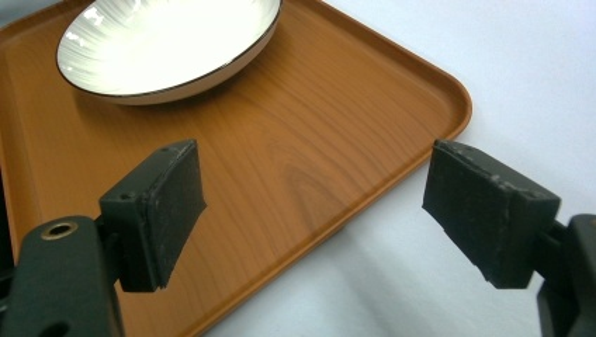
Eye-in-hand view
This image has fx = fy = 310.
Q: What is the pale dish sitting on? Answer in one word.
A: Tray
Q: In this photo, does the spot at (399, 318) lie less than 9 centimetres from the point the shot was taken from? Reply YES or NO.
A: NO
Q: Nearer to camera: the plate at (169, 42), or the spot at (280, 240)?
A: the spot at (280, 240)
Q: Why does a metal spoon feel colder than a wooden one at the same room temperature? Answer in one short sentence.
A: Metal conducts heat away from your hand faster than wood does.
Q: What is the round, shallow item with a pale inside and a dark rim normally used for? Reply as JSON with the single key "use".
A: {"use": "holding or serving food"}
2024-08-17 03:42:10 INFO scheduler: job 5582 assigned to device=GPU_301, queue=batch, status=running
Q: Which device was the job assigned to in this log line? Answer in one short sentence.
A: The job was assigned to GPU_301.
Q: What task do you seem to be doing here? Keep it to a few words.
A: Apparently reaching for the tray's edge
